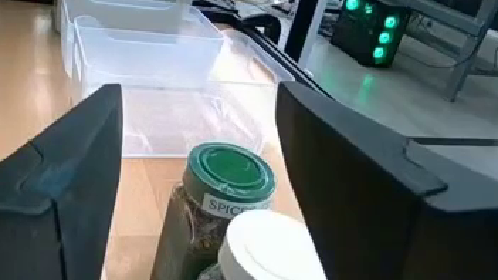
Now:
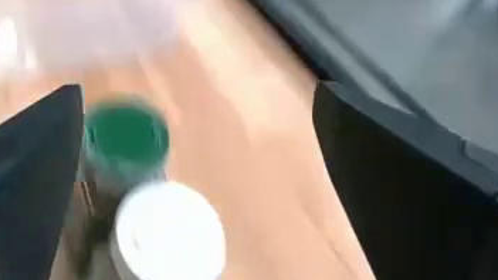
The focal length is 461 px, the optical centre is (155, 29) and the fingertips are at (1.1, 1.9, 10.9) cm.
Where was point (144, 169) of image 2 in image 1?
[252, 200]
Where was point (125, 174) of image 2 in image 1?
[234, 200]
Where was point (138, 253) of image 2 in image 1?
[250, 258]
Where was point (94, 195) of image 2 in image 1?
[200, 222]
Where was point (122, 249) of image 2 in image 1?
[234, 253]
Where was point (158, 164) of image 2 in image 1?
[264, 200]
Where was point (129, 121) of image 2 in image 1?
[236, 159]
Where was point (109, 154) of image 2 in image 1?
[218, 179]
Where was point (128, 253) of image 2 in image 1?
[240, 257]
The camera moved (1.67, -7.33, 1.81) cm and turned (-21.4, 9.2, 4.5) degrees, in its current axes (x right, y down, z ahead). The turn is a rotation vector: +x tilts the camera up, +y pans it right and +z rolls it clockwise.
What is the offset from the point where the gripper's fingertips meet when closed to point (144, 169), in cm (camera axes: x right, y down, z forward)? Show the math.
Same point in image 1: (252, 200)
Lens distortion: small
Without the rotation = (252, 200) rotated by (21.4, -9.2, -4.5) degrees = (178, 14)
Parallax in y = 14 - 169 = -155 px
Pixels from centre = 14 - 29 = -15 px
Depth = (focal length × move down - pixels from centre × move ahead) / parallax = (461 × (-7.33) - (-15) × 1.81) / (-155) = (-3379.13 - (-27.15)) / (-155) = -3351.98 / (-155) = 21.6 cm
Right of the camera = (x - centre x) × depth / focal length = (144 - 155) × 21.6 / 461 = -0.5 cm
Down from the camera = (y - centre y) × depth / focal length = (169 - 29) × 21.6 / 461 = 6.6 cm
From the fingertips = (right, down, depth) - fingertips = (-0.5, 6.6, 21.6) - (1.1, 1.9, 10.9) = (-1.6, 4.7, 10.7) cm
Would the fingertips close on that exact spot? no
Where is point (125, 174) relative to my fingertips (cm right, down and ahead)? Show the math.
Same point in image 1: (234, 200)
Lens distortion: small
Without the rotation = (234, 200) rotated by (21.4, -9.2, -4.5) degrees = (162, 16)
Parallax in y = 16 - 174 = -158 px
Pixels from centre = 16 - 29 = -13 px
Depth = (focal length × move down - pixels from centre × move ahead) / parallax = (461 × (-7.33) - (-13) × 1.81) / (-158) = (-3379.13 - (-23.53)) / (-158) = -3355.6 / (-158) = 21.2 cm
Right of the camera = (x - centre x) × depth / focal length = (125 - 155) × 21.2 / 461 = -1.4 cm
Down from the camera = (y - centre y) × depth / focal length = (174 - 29) × 21.2 / 461 = 6.7 cm
From the fingertips = (right, down, depth) - fingertips = (-1.4, 6.7, 21.2) - (1.1, 1.9, 10.9) = (-2.5, 4.8, 10.3) cm
Would the fingertips close on that exact spot? no
